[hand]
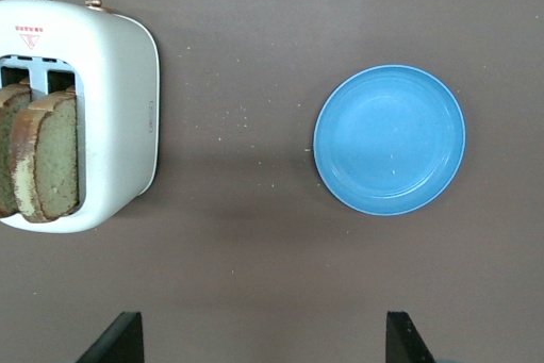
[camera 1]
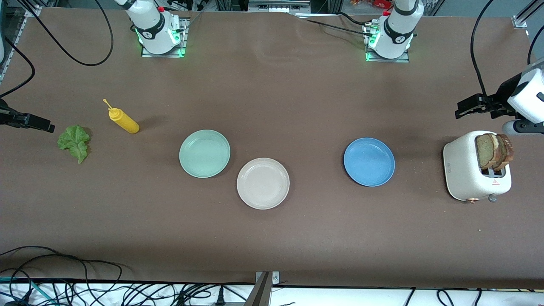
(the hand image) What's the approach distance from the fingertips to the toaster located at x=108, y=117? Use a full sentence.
The forward offset of the toaster located at x=108, y=117 from the gripper's fingertips along the gripper's axis is 9 inches.

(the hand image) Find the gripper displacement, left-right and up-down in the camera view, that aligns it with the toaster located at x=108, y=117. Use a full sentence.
To face the toaster located at x=108, y=117 head-on, the hand should translate 6 inches left and 3 inches up.

